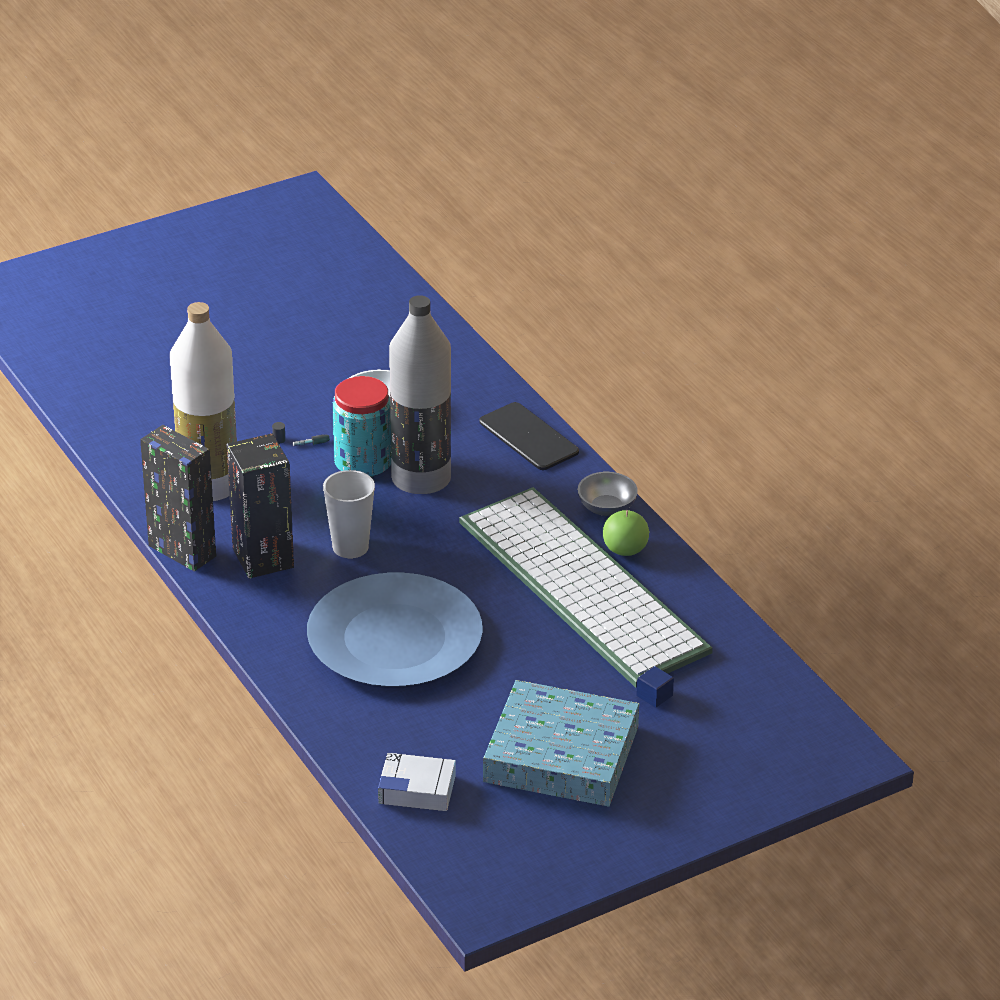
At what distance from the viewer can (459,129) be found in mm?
6942

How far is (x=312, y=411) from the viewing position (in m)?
4.727

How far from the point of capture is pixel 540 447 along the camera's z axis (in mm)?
4645

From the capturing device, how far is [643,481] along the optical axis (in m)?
5.929

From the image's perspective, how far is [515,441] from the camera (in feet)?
15.278

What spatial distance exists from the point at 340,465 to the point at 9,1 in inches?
124.13

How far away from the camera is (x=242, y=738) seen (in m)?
5.347

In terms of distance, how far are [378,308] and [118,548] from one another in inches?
40.75

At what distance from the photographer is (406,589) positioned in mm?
4375

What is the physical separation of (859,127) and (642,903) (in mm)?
2494

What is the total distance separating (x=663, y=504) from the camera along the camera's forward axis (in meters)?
5.873

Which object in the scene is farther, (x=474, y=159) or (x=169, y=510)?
(x=474, y=159)

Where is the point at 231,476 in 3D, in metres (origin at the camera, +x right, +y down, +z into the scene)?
(-0.376, -0.033, 4.363)

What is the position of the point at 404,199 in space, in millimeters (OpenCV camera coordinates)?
(-206, -647, 6711)

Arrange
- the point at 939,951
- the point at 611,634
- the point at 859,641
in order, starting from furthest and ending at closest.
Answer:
the point at 859,641, the point at 939,951, the point at 611,634

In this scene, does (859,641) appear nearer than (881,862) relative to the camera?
No

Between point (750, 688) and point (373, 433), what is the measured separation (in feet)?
2.315

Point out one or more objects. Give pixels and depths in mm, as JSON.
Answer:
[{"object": "block", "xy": [655, 686], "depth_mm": 4180}, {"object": "box", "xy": [417, 781], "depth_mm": 4039}]
